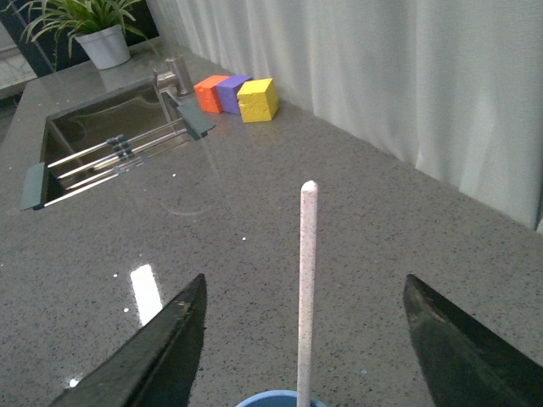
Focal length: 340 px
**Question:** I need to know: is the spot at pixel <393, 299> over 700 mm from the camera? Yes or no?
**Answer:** No.

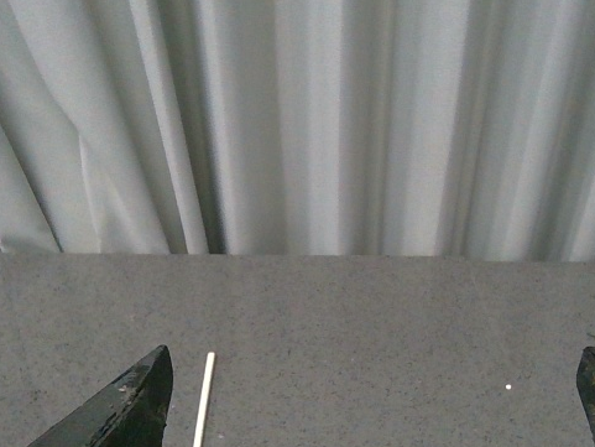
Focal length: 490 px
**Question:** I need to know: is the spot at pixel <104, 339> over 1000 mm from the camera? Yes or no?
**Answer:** No.

